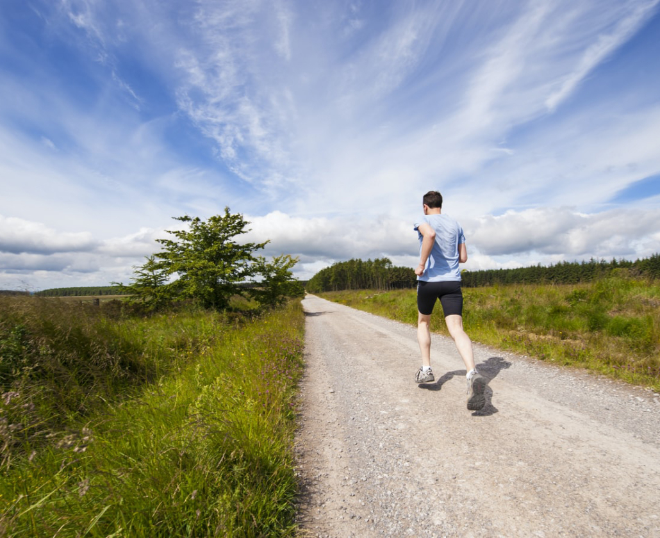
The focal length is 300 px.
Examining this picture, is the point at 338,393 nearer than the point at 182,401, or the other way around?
the point at 182,401

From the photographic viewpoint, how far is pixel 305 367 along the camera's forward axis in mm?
5785

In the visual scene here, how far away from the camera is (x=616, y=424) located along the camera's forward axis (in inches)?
111

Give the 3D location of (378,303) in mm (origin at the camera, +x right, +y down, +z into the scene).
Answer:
(3450, 2490, 21484)

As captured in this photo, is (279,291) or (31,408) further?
(279,291)

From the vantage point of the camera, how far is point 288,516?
189cm

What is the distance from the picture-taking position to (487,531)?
1.68 m

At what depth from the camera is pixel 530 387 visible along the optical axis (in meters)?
3.93

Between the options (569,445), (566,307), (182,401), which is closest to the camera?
(569,445)

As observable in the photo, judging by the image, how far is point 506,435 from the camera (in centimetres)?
269

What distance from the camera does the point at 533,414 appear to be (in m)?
3.11

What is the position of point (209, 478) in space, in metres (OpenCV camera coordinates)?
(-0.76, 1.33, 1.91)

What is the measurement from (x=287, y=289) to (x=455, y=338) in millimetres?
16416

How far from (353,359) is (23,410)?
15.6ft

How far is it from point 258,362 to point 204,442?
2.62 meters

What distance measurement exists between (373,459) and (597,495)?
4.80 ft

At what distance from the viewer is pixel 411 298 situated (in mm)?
16422

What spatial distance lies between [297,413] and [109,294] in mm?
17265

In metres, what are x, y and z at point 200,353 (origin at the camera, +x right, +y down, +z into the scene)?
(-2.47, 1.63, 5.77)

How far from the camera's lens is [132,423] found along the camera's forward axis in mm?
2686

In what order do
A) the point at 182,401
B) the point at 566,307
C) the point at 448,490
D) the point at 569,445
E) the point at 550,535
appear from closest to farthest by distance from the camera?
1. the point at 550,535
2. the point at 448,490
3. the point at 569,445
4. the point at 182,401
5. the point at 566,307

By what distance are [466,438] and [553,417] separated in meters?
1.07

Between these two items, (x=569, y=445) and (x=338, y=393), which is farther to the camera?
(x=338, y=393)
